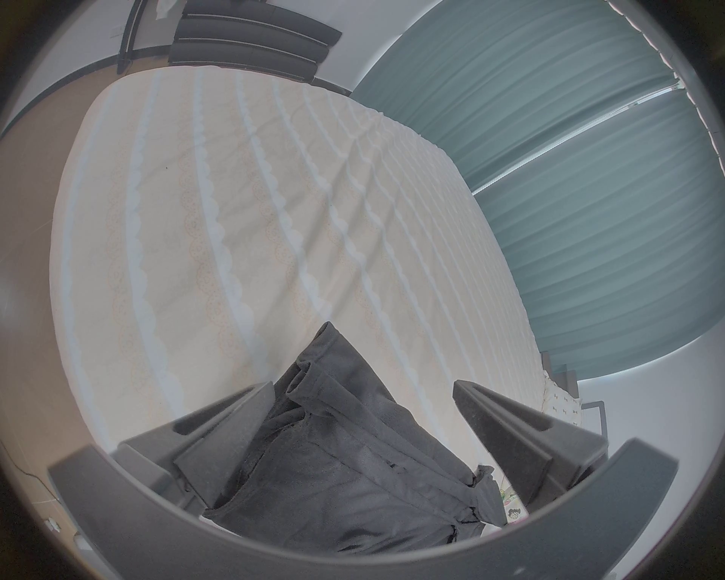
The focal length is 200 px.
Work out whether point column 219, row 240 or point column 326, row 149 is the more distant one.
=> point column 326, row 149
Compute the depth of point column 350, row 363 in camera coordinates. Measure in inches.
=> 7.2
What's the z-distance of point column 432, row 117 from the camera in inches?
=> 46.3
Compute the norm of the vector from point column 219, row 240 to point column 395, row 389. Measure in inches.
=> 9.9
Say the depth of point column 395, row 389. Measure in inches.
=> 8.9
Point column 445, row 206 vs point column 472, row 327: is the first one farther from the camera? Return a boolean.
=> true
